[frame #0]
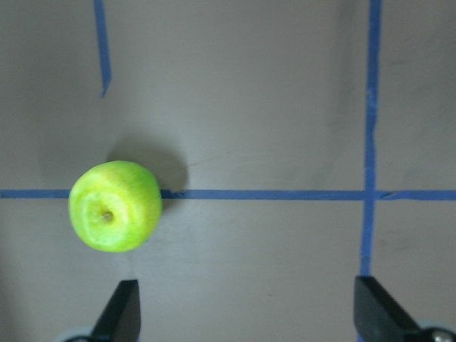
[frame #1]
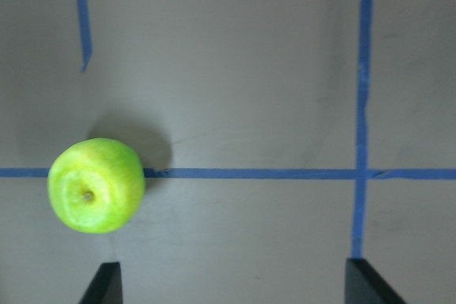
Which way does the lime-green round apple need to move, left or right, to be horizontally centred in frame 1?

Right.

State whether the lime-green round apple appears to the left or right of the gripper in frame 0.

Left.

